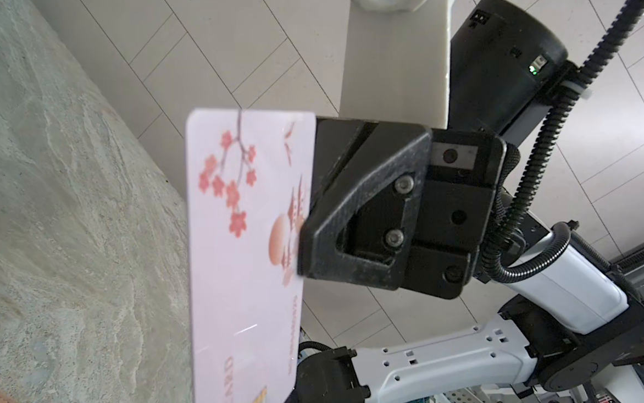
Q: How far is pixel <68, 110> from pixel <78, 19> (cm)? A rough figure will do.
A: ~25 centimeters
Q: How far is pixel <549, 307> from pixel <303, 30> (cm)? A rough figure will do.
A: ~52 centimeters
Q: How far is pixel <481, 326> from pixel <101, 66> (cm)? A rough figure will do.
A: ~72 centimeters
Q: Pixel <303, 30> and pixel <137, 354>: which of them is farther from the lens?
A: pixel <303, 30>
Q: How far off is pixel <549, 307> from whoever took this picture (cm)? A rough figure will do.
A: ~37 centimeters
Q: Need depth of pixel <101, 66> from the camera. Measure in cm. A rough figure will do.
A: ~65 centimeters
Q: Report the depth value at pixel <68, 110>. Measure in cm. A rough figure will do.
A: ~49 centimeters
